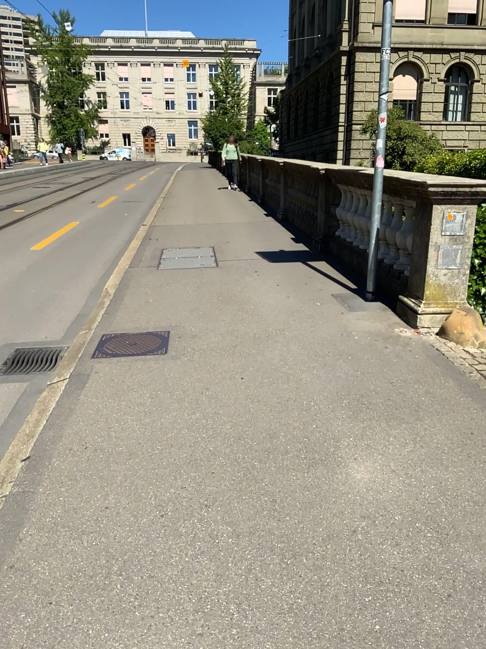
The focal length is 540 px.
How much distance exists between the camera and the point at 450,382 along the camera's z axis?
3168mm

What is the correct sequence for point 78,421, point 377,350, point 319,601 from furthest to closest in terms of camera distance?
point 377,350, point 78,421, point 319,601

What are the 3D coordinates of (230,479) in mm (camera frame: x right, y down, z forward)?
(-58, 664, 2291)

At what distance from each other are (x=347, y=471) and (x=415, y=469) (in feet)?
0.97

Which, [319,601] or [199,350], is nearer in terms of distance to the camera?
[319,601]

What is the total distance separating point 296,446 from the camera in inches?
99.3

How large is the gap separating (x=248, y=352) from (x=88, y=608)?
2.19m

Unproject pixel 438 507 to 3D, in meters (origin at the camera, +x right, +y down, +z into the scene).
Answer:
(0.75, 0.71, 2.09)

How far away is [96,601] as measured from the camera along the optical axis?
5.56ft

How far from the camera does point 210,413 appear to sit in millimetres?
2854

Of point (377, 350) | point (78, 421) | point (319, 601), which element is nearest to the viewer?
point (319, 601)

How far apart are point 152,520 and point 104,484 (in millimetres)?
338

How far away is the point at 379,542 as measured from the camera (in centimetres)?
190

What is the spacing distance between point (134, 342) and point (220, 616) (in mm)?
2444

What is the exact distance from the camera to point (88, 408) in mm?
2945

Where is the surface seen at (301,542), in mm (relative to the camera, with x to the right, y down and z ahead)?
(203, 779, 1913)

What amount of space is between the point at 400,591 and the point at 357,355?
2036 millimetres

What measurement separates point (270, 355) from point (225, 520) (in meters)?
1.70

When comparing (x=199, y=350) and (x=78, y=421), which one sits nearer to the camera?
(x=78, y=421)

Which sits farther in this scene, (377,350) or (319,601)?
(377,350)

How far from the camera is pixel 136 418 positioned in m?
2.82

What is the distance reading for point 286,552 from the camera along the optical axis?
187 centimetres

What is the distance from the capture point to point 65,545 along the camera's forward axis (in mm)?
1942
